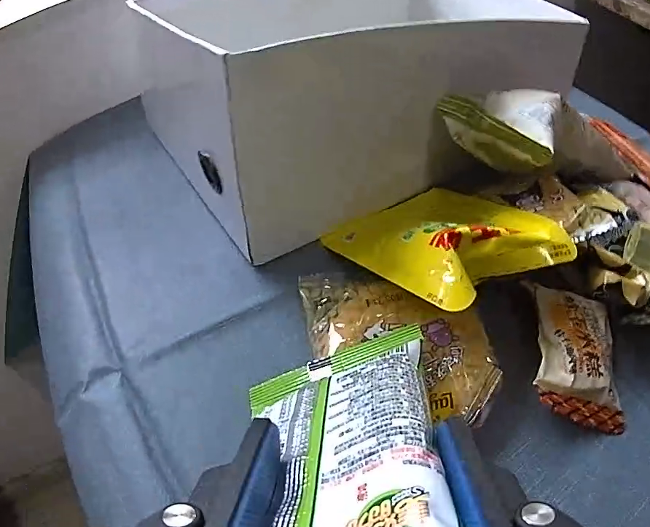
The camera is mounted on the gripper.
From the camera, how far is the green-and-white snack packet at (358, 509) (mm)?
about 84 mm
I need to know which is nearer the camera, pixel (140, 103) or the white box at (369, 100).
the white box at (369, 100)
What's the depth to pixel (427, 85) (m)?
about 0.225 m
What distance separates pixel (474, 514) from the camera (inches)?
about 2.8 in
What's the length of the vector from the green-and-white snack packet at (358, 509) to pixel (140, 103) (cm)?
about 42.5 cm
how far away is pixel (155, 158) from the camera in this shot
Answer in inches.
about 12.9 in
